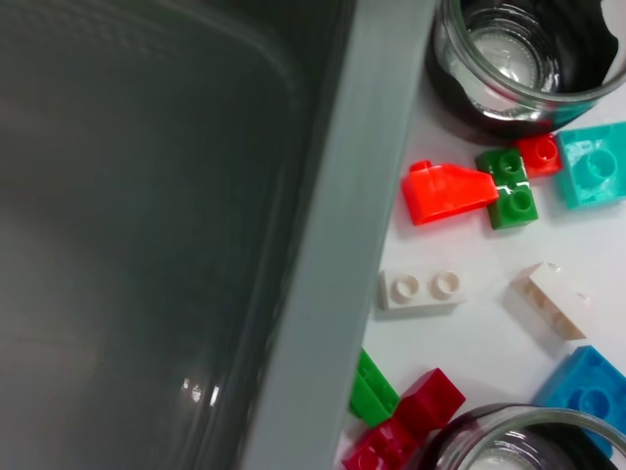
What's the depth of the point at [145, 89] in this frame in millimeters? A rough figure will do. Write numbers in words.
Two hundred forty-one millimetres.
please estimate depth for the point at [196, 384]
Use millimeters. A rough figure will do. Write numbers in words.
Two hundred twenty millimetres.
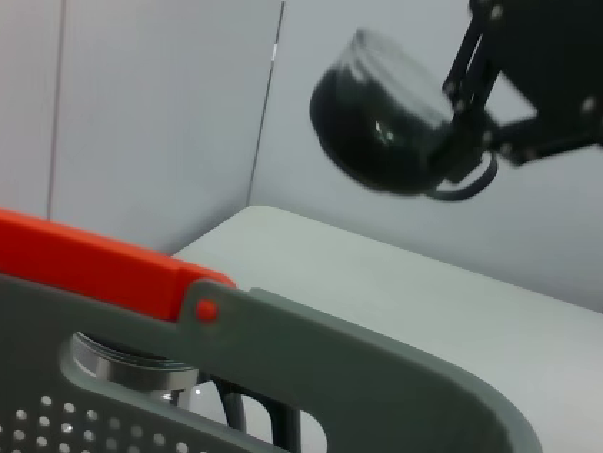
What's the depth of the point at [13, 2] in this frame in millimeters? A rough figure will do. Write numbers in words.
Four hundred seventy-two millimetres.
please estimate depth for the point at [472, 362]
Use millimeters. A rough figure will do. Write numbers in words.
Seven hundred eight millimetres.
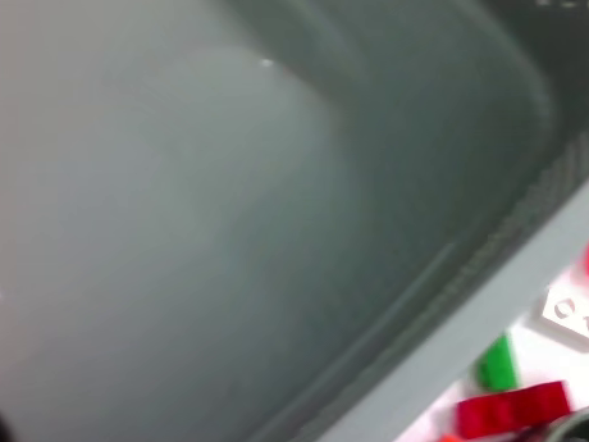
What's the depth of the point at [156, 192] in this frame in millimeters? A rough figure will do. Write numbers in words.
Three hundred thirty-eight millimetres.
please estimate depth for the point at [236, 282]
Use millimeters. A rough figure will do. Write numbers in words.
Three hundred thirty millimetres.
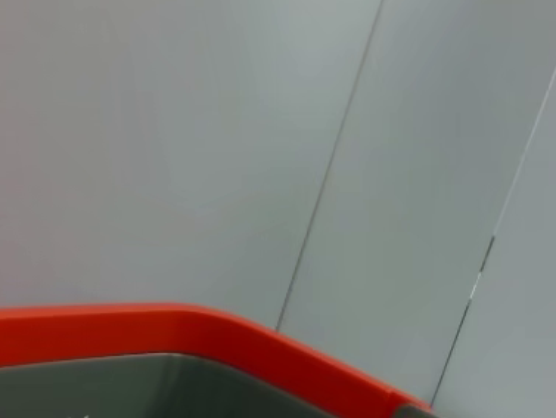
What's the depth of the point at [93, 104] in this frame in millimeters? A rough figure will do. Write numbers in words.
Four hundred forty-eight millimetres.
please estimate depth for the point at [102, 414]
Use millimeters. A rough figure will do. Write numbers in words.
Four hundred twenty-one millimetres.
